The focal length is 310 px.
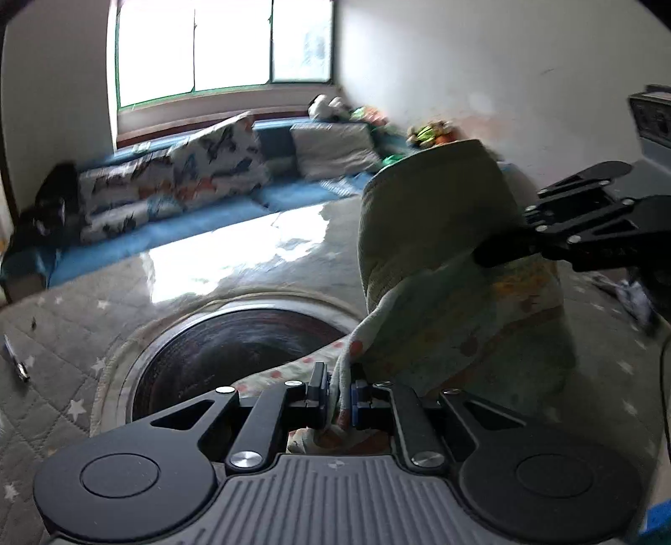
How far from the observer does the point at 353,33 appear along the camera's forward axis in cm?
210.8

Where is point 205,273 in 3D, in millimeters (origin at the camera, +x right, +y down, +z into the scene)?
(-176, -29, 390)

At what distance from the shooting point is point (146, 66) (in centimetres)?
161.7

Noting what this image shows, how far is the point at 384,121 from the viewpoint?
221.2 centimetres

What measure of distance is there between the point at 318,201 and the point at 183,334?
1.328 m

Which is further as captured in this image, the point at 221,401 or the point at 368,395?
the point at 368,395

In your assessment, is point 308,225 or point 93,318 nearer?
point 93,318

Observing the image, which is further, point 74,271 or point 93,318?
point 74,271

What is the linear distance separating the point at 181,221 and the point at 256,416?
1495mm

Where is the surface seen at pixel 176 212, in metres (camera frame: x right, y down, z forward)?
(-0.830, -0.421, 1.409)

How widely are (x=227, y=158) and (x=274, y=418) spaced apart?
6.045 feet

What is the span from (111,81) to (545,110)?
9.446 ft

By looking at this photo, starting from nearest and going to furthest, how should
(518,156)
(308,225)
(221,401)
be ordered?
(221,401)
(308,225)
(518,156)

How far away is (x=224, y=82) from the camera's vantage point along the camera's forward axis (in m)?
2.082

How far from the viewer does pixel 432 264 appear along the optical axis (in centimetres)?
16.1

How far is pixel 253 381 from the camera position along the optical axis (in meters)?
0.251

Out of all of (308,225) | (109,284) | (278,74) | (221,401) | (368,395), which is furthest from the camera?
(278,74)

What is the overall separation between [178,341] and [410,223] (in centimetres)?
25.6

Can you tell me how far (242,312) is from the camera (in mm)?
330

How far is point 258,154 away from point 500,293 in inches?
72.44

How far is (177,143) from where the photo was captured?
1441mm

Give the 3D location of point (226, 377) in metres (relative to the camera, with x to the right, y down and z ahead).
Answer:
(-0.100, 0.074, 0.259)

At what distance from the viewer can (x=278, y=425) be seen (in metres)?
0.077
